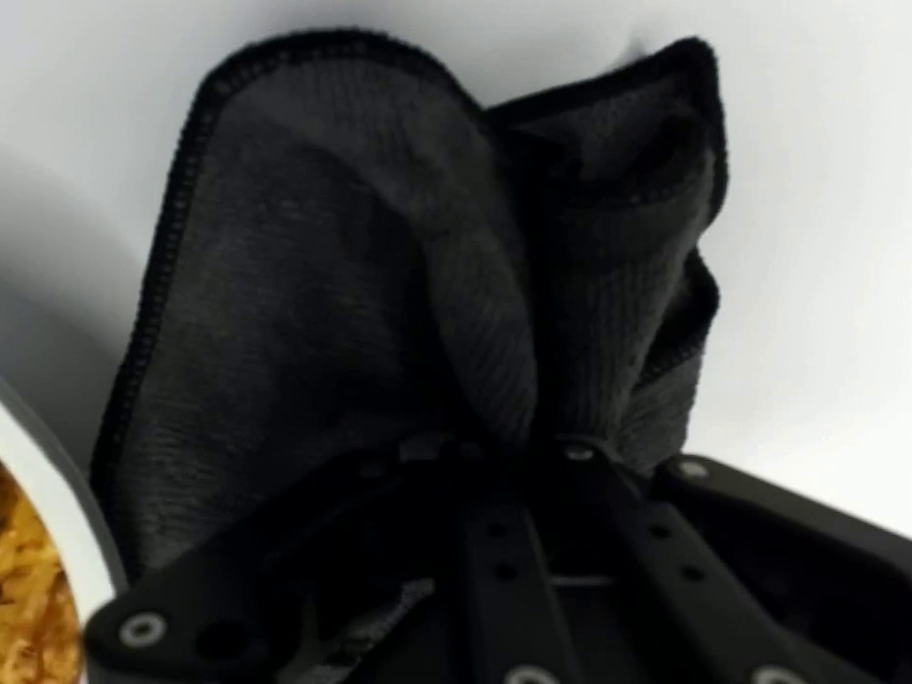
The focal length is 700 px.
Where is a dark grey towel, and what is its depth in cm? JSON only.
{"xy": [426, 274], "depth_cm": 13.3}
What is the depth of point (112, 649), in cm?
8.0
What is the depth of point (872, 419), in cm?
18.8
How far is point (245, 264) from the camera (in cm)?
13.4
